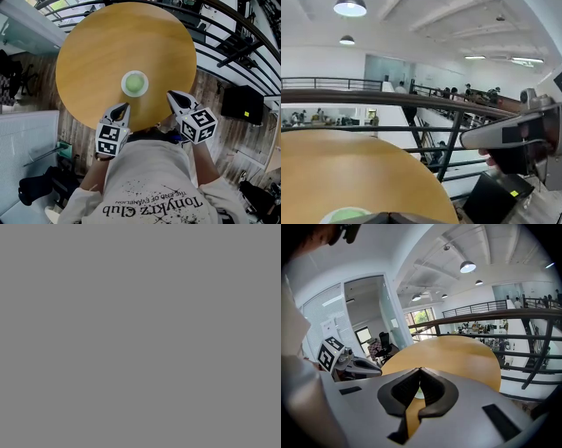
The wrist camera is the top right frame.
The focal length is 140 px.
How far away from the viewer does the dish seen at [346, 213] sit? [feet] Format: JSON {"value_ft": 0.9}
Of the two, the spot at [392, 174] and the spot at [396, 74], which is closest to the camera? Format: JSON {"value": "spot at [392, 174]"}
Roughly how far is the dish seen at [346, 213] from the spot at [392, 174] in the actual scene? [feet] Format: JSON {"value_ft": 0.8}
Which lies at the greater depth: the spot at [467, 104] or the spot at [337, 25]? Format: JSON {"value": "spot at [337, 25]"}
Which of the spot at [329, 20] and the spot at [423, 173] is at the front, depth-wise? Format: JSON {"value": "spot at [423, 173]"}
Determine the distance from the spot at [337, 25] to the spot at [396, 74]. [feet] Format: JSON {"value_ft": 11.0}
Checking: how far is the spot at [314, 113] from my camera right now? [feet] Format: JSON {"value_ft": 15.7}
